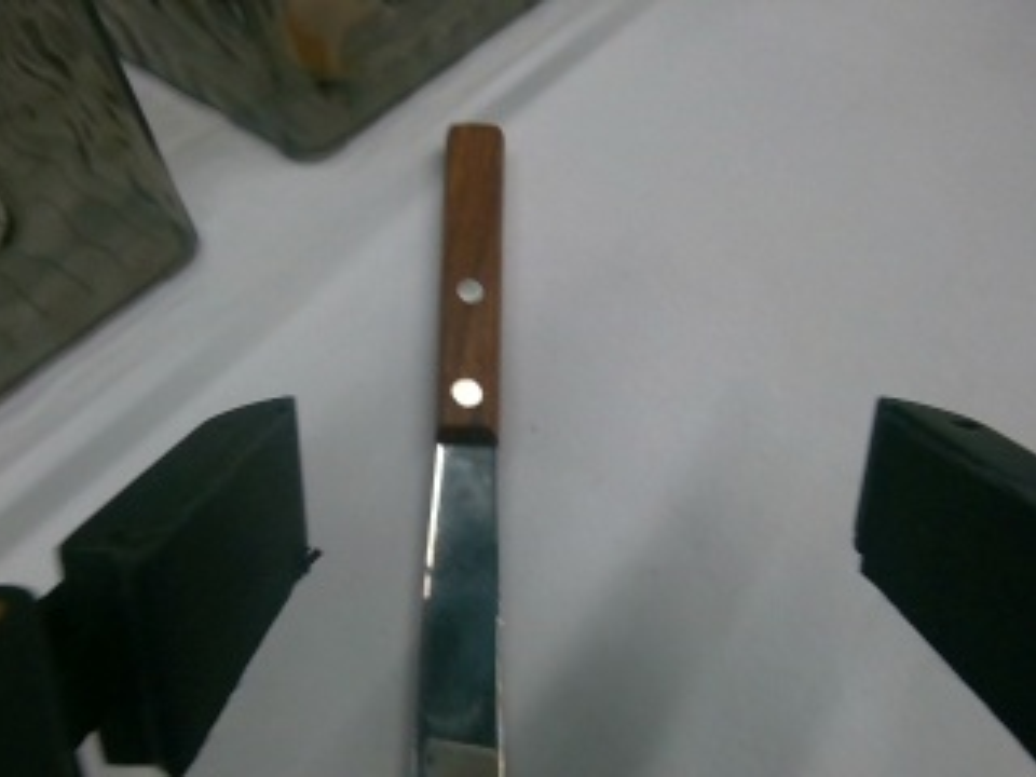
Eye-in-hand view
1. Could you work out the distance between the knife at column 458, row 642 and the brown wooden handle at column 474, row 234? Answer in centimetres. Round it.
9 cm
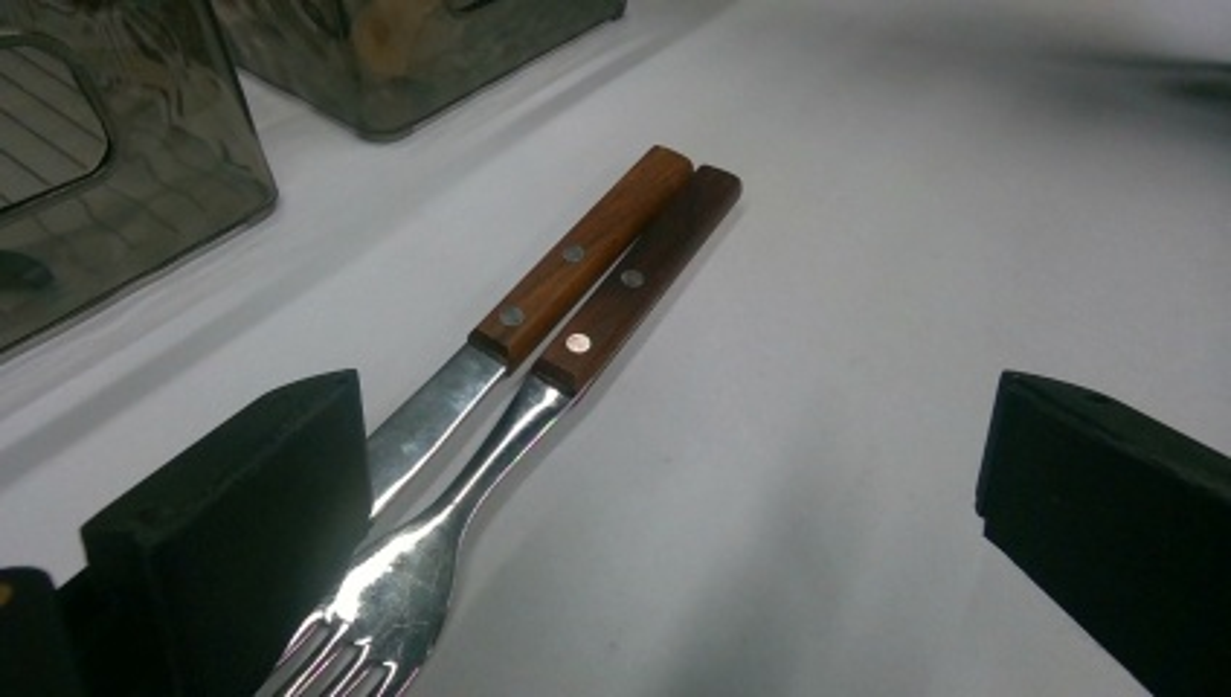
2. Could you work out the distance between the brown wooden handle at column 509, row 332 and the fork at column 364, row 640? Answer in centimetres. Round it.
7 cm
